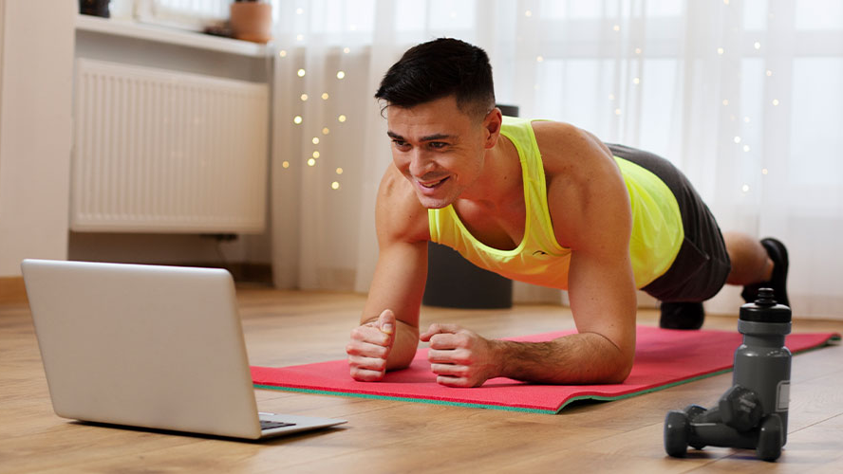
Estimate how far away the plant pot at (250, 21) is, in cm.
431.2
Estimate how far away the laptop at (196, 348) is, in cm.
131.2
